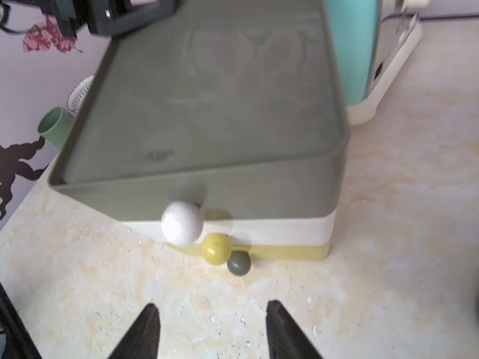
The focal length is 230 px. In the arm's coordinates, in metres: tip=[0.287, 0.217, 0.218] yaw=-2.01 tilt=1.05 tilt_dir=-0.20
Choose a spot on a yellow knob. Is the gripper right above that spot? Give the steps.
Yellow knob: pixel (215, 249)
Going straight down, the gripper lands at: (282, 329)
Offset right in the picture ≈ -0.035 m
Offset up in the picture ≈ 0.055 m
Picture right, in the arm's axes = (cos(yaw), sin(yaw)) = (cos(-2.01), sin(-2.01)) = (-0.425, -0.905)
Picture up, in the arm's axes = (-sin(yaw), cos(yaw)) = (0.905, -0.425)
Move = offset right × picture right + offset up × picture up = -0.035 × (-0.425, -0.905) + 0.055 × (0.905, -0.425) = (0.065, 0.008) m
New position = tip + move = (0.287, 0.217) + (0.065, 0.008) = (0.352, 0.225) m
Length of the move = √(0.065² + 0.008²) = 0.065 m
Lined up (within 0.02 m)? 0.065 ≥ 0.02, so no
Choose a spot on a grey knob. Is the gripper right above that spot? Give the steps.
Grey knob: pixel (238, 264)
Going straight down, the gripper lands at: (282, 329)
Offset right in the picture ≈ -0.033 m
Offset up in the picture ≈ 0.059 m
Picture right, in the arm's axes = (cos(yaw), sin(yaw)) = (cos(-2.01), sin(-2.01)) = (-0.425, -0.905)
Picture up, in the arm's axes = (-sin(yaw), cos(yaw)) = (0.905, -0.425)
Move = offset right × picture right + offset up × picture up = -0.033 × (-0.425, -0.905) + 0.059 × (0.905, -0.425) = (0.067, 0.005) m
New position = tip + move = (0.287, 0.217) + (0.067, 0.005) = (0.354, 0.222) m
Length of the move = √(0.067² + 0.005²) = 0.067 m
Lined up (within 0.02 m)? 0.067 ≥ 0.02, so no
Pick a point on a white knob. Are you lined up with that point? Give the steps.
White knob: pixel (183, 223)
Going straight down, the gripper lands at: (282, 329)
Offset right in the picture ≈ -0.026 m
Offset up in the picture ≈ 0.048 m
Picture right, in the arm's axes = (cos(yaw), sin(yaw)) = (cos(-2.01), sin(-2.01)) = (-0.425, -0.905)
Picture up, in the arm's axes = (-sin(yaw), cos(yaw)) = (0.905, -0.425)
Move = offset right × picture right + offset up × picture up = -0.026 × (-0.425, -0.905) + 0.048 × (0.905, -0.425) = (0.054, 0.003) m
New position = tip + move = (0.287, 0.217) + (0.054, 0.003) = (0.341, 0.220) m
Length of the move = √(0.054² + 0.003²) = 0.054 m
Lined up (within 0.02 m)? 0.054 ≥ 0.02, so no
